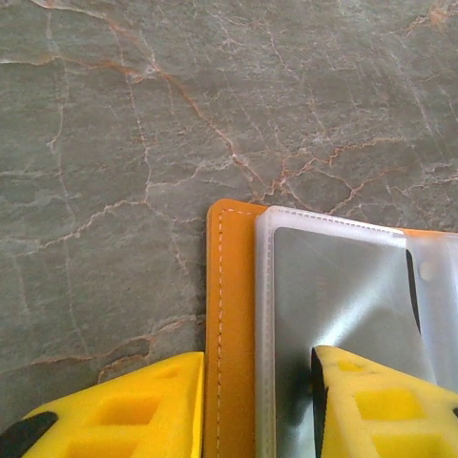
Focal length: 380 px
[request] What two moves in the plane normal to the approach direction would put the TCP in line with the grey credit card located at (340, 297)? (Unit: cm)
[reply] Right: 2.2 centimetres, up: 0.8 centimetres
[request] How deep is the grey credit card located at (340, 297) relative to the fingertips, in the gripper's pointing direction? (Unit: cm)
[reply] Approximately 2.0 centimetres
